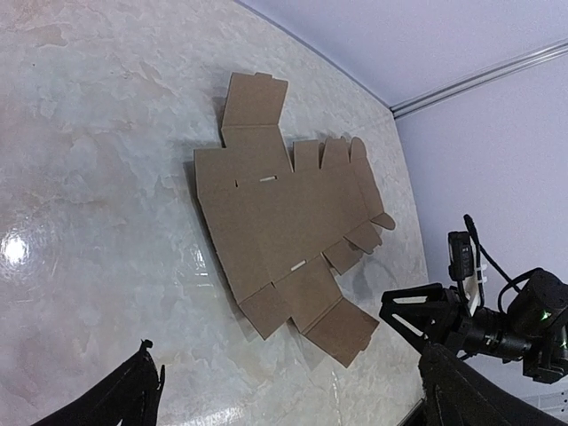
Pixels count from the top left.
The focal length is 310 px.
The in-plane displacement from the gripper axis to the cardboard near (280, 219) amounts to 0.2 in left and 3.0 in down.
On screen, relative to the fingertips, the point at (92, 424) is lower.
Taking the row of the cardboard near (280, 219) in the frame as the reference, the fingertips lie below it.
